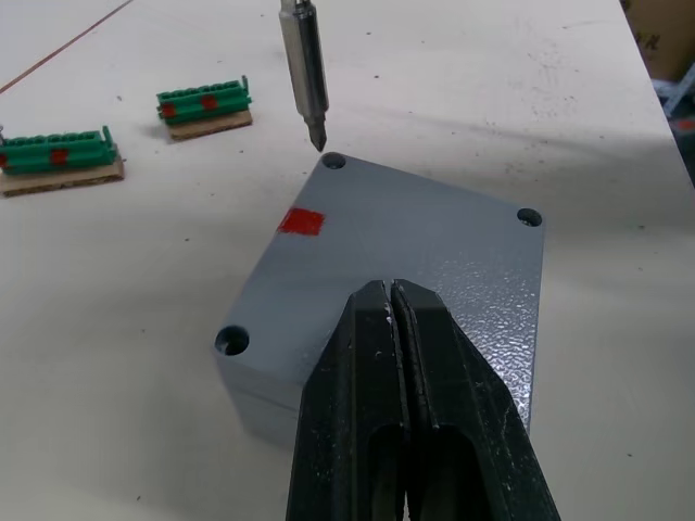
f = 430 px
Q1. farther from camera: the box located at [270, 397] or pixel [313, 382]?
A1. the box located at [270, 397]

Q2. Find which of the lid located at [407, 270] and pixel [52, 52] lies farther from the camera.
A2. pixel [52, 52]

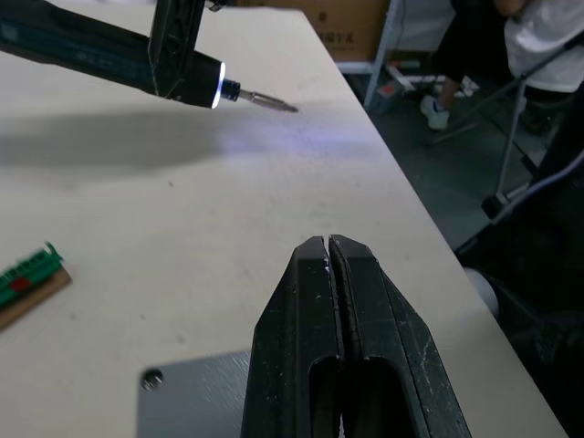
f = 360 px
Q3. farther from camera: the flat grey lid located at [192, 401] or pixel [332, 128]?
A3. pixel [332, 128]

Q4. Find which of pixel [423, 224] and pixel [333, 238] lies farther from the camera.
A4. pixel [423, 224]

